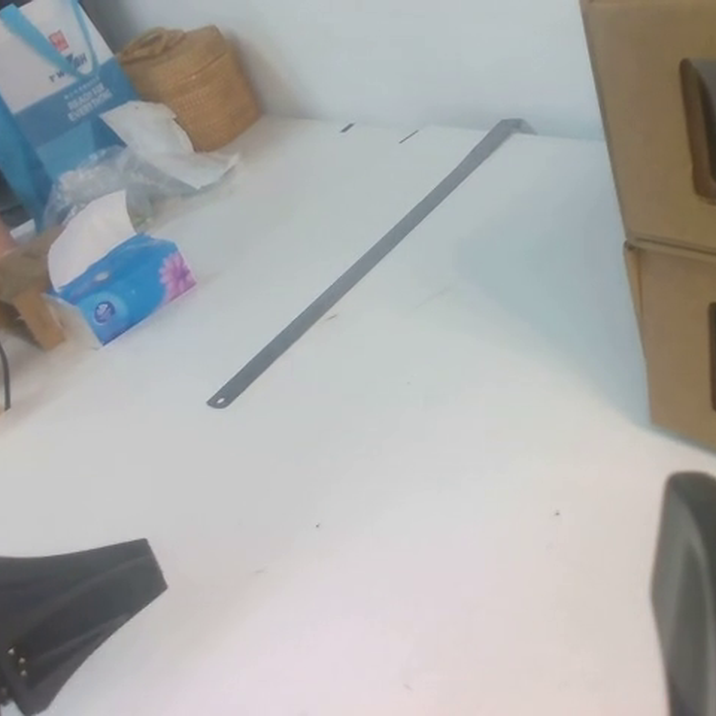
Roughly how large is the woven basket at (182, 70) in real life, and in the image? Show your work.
True span ≈ 22.0 cm
Opposite edges: (152, 30), (239, 135)
Apparent span = √((239 - 152)² + (135 - 30)²) = 136 px
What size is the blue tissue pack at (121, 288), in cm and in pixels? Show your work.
True span ≈ 15.5 cm
Opposite edges: (63, 327), (178, 252)
Apparent span = √((178 - 63)² + (327 - 252)²) = 137 px
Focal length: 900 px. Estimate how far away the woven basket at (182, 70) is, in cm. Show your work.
Depth = focal length × true span / apparent span = 900 × 22.0 / 136 = 145.6 cm
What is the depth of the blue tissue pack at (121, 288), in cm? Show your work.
Depth = focal length × true span / apparent span = 900 × 15.5 / 137 = 101.8 cm
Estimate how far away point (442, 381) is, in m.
0.733
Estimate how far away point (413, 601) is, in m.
0.554
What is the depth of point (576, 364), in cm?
69.4
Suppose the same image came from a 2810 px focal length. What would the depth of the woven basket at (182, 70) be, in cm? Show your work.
Depth = focal length × true span / apparent span = 2810 × 22.0 / 136 = 454.6 cm
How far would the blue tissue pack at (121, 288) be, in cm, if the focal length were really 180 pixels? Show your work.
Depth = focal length × true span / apparent span = 180 × 15.5 / 137 = 20.4 cm
